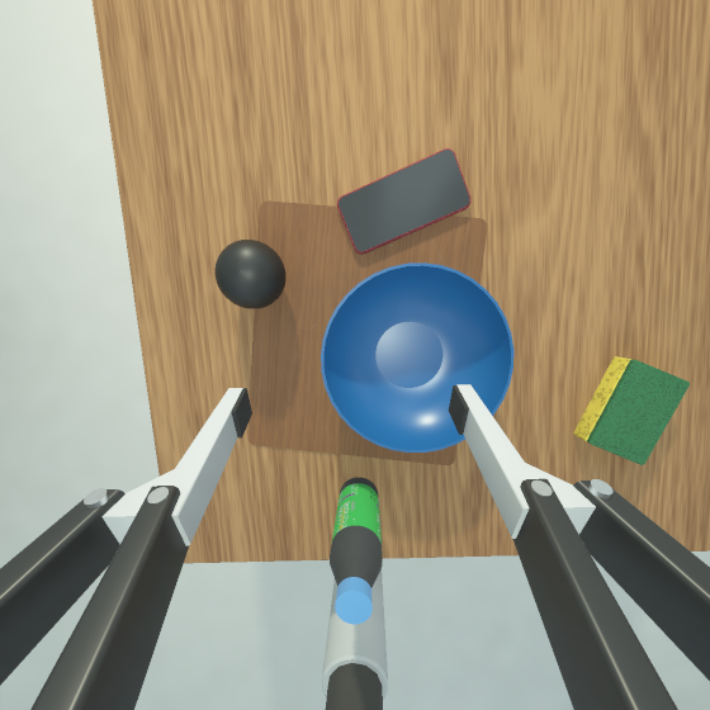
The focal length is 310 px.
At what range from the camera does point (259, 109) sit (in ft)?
1.144

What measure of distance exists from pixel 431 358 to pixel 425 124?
0.264 metres

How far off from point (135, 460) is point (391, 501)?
3.895 ft

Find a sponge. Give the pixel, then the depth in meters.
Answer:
[630,408], 0.342 meters

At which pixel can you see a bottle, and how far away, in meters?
[356, 549], 0.278 meters

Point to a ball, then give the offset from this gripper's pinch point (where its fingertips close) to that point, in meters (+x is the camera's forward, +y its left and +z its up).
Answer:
(250, 274), offset (0.176, 0.101, 0.097)

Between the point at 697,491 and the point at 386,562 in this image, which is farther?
the point at 386,562

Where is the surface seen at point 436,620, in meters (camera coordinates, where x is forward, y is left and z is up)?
(1.189, -0.319, -1.035)

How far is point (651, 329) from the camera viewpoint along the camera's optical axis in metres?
0.360

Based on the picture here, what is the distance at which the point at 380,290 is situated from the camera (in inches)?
13.32

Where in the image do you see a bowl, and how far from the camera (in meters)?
(415, 354), 0.369 meters

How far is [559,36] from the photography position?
12.91 inches

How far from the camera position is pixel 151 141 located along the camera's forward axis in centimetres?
35.7

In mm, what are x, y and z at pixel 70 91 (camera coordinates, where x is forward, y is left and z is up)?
(1015, 946, 874)

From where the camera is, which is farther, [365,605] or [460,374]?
[460,374]

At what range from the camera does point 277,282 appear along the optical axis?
12.53 inches

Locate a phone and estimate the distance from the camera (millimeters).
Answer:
(405, 202), 345 millimeters

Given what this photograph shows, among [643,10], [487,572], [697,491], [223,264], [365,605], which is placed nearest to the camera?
[365,605]

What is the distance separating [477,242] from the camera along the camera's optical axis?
13.96 inches

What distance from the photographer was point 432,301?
350mm

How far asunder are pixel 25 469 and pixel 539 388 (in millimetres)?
1754

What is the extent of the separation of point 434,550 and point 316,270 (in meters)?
0.392
